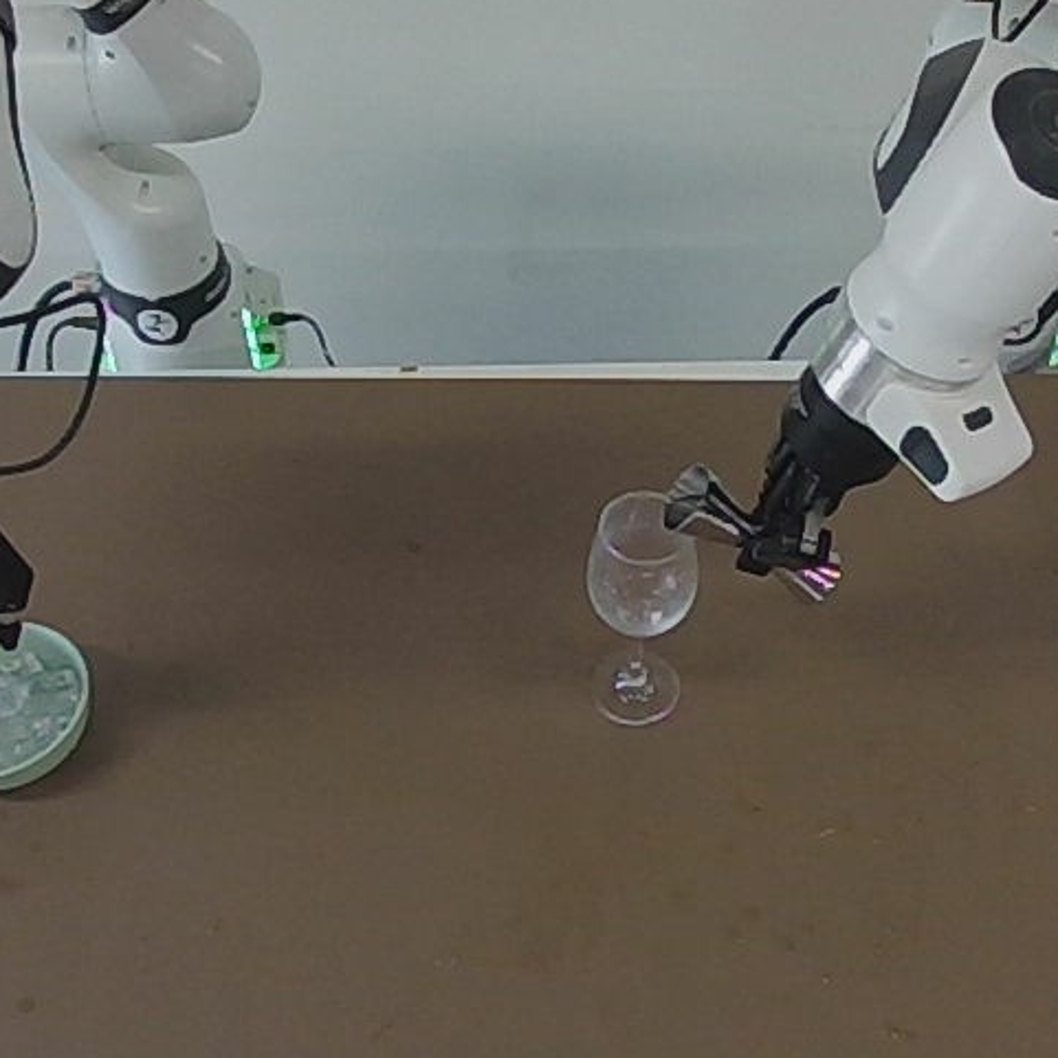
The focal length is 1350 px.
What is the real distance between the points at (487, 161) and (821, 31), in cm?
44.9
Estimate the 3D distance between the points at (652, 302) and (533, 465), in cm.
86.7
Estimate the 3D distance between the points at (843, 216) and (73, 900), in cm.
139.5
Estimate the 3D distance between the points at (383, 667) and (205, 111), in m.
0.485
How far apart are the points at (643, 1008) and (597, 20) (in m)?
1.220
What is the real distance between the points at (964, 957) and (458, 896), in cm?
35.2
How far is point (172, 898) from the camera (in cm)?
94.1
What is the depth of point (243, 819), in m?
0.977
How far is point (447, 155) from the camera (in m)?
1.763
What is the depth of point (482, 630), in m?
1.079
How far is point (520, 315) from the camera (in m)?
1.982
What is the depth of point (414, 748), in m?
1.015
